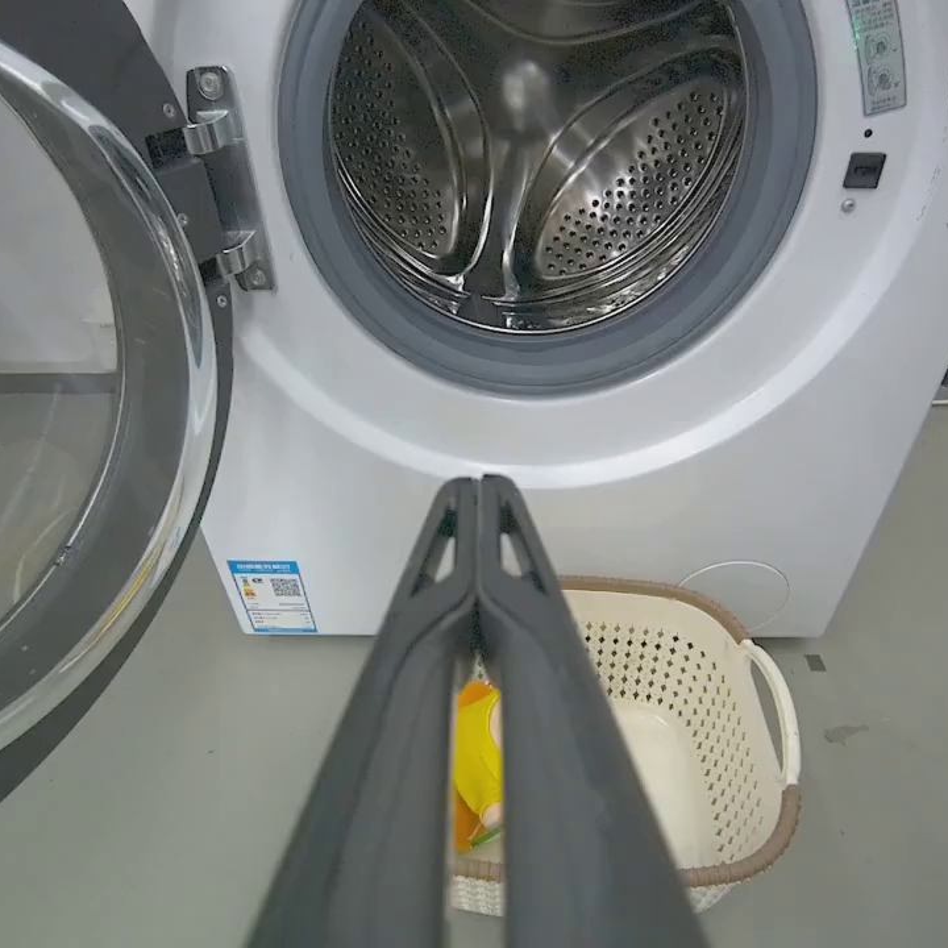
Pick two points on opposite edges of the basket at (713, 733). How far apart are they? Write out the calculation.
True size ≈ 22.7 cm
Edges: (652, 584), (768, 866)
Size in the image = √((768 - 652)² + (866 - 584)²) = 305 px
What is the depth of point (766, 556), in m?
0.58
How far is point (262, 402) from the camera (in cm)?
49.8
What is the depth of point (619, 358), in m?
0.49
